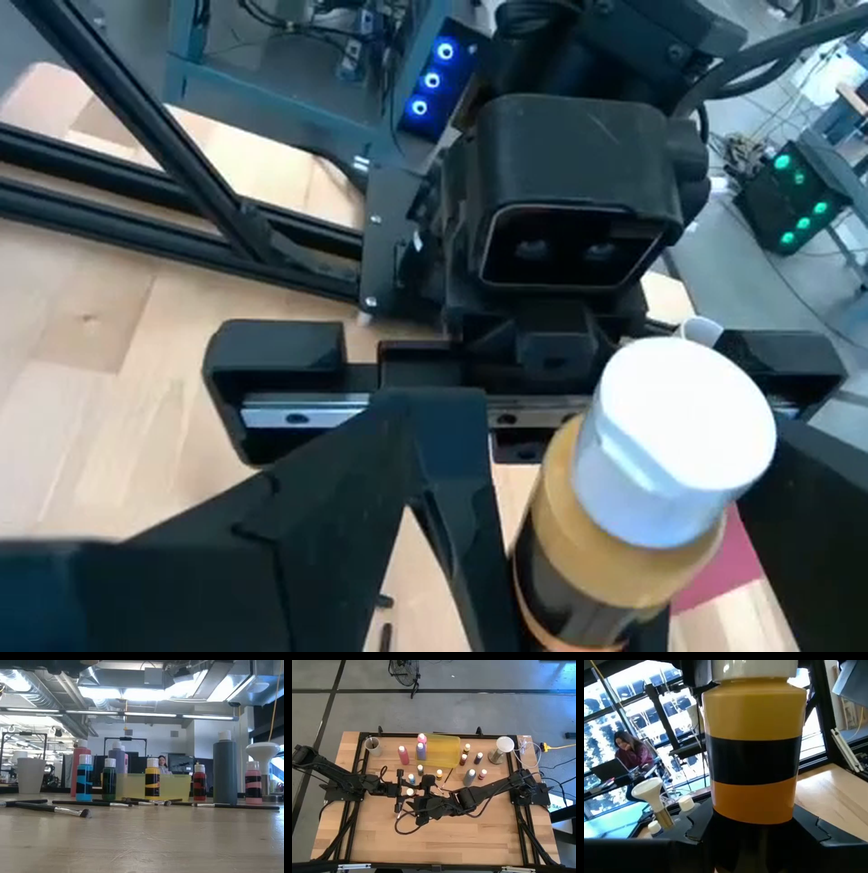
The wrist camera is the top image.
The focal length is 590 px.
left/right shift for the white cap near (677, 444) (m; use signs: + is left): -0.011
